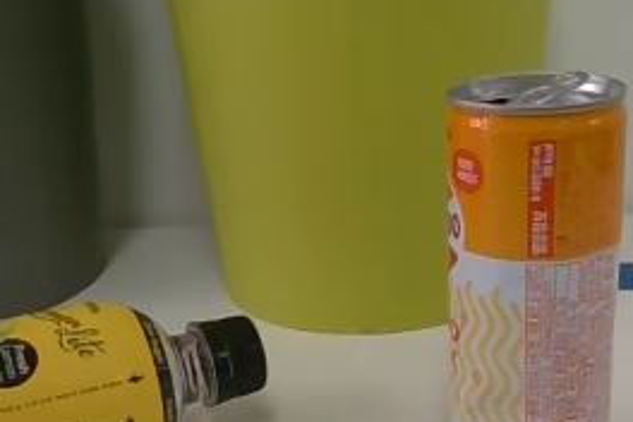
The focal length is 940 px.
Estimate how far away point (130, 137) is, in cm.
61.2
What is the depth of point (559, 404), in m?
0.293
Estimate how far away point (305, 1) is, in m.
0.388
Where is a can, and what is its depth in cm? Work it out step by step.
Location: (535, 188)
Edges: (451, 290), (615, 290)
Span in pixels = 615 - 451 = 164 px
Actual span ~ 4.9 cm
Depth = focal length * actual span / span in pixels = 940 * 4.9 / 164 = 28.1 cm
